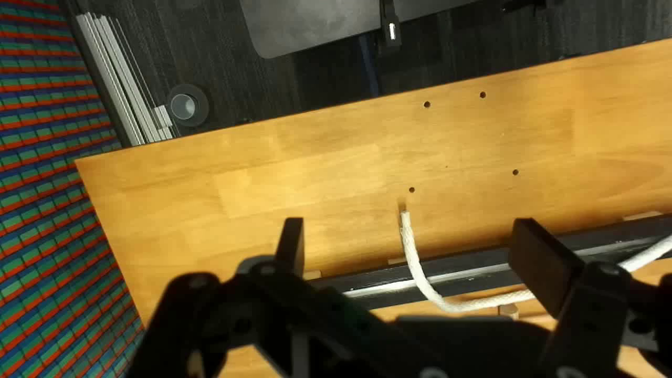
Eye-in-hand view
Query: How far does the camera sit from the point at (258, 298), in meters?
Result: Close to 0.109 m.
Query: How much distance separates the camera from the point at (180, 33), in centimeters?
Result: About 125.7 cm from the camera.
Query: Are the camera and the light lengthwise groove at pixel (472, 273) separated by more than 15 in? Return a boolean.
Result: true
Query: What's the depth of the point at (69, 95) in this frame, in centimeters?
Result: Its depth is about 103.3 cm.
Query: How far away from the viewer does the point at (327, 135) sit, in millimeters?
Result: The depth is 587 mm.
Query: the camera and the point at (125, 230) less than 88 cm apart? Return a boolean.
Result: true
